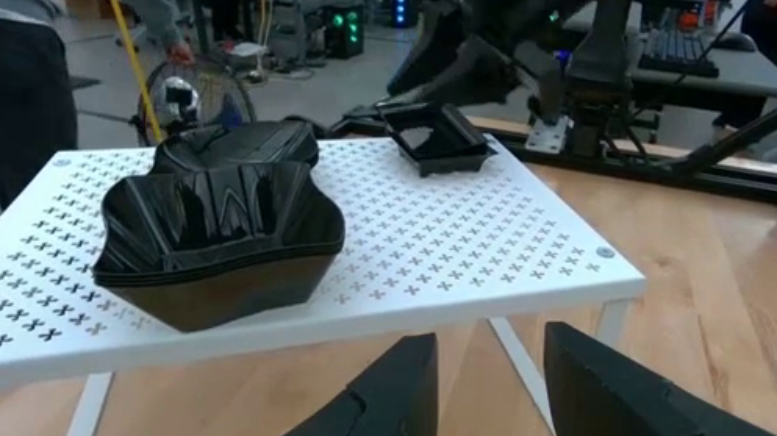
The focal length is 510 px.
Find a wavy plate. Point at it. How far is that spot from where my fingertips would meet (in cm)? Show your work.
Where the fingertips would meet: at (486, 341), depth ≈ 11.0 cm
Wavy plate: at (216, 222), depth ≈ 23.6 cm
Forward = object depth − fingertip depth = 23.6 − 11.0 = 12.6 cm
Right of the fingertips ≈ -11.4 cm
Down from the fingertips ≈ -3.3 cm
Straight-line distance = √(forward² + right² + down²) = √(12.6² + (-11.4)² + (-3.3)²) = 17.3 cm
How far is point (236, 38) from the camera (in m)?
4.258
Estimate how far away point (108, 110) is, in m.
3.218
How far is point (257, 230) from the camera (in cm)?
24.2
